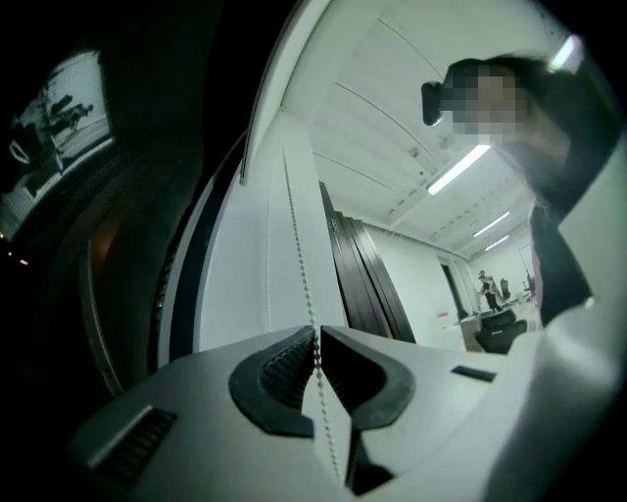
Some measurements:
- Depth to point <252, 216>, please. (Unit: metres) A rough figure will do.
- 0.30 m
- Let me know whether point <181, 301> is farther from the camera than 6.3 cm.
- Yes
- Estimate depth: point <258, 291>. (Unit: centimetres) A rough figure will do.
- 23 cm
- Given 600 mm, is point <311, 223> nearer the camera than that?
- Yes
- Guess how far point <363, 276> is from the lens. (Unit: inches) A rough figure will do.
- 24 in
